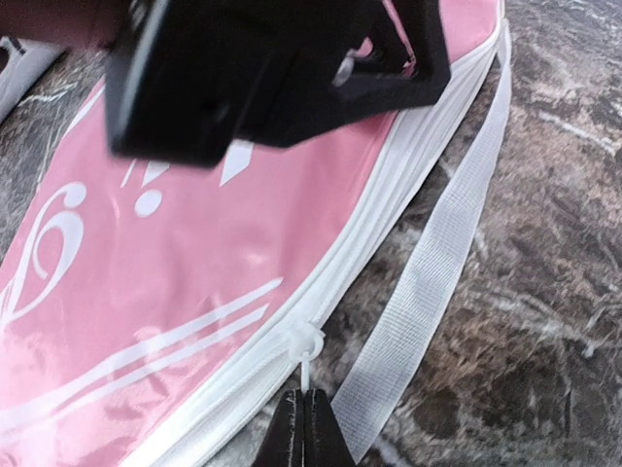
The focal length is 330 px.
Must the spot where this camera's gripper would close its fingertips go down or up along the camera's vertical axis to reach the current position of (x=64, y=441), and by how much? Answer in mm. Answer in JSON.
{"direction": "down", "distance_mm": 27}

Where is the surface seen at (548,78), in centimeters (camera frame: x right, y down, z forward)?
(12.1, -7.7, 12.1)

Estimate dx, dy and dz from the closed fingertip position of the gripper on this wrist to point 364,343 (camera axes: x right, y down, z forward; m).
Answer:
(0.020, -0.016, 0.010)

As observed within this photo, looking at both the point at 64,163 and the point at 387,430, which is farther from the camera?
the point at 64,163

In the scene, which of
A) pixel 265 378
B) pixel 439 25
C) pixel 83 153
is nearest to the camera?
pixel 439 25

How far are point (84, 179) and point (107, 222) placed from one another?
0.104ft

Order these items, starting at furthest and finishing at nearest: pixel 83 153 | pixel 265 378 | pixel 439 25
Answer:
pixel 83 153 → pixel 265 378 → pixel 439 25

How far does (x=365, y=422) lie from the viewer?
95 millimetres

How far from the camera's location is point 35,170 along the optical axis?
185 millimetres

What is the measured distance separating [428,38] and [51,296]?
163 mm

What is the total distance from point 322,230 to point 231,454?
0.085 metres

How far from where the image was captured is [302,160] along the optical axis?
11.2 centimetres

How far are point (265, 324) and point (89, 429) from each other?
81 millimetres

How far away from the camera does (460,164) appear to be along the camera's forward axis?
11.7 cm

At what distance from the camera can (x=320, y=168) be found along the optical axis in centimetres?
11.0

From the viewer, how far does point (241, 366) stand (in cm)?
9.7

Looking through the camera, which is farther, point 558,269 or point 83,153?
point 83,153

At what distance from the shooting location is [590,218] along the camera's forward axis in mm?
97

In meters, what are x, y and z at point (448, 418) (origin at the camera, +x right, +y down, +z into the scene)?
(0.047, 0.059, 0.089)

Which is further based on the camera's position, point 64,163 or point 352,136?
point 64,163

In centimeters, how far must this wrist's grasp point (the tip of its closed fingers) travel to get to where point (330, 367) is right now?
1.6

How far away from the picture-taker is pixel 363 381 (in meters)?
0.100

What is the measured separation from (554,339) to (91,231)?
0.589ft

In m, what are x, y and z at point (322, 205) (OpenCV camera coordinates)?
(0.006, -0.009, 0.106)

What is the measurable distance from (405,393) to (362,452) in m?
0.024

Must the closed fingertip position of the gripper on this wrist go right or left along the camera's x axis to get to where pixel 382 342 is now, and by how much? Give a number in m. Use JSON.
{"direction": "right", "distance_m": 0.026}

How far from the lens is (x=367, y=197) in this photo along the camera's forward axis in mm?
105
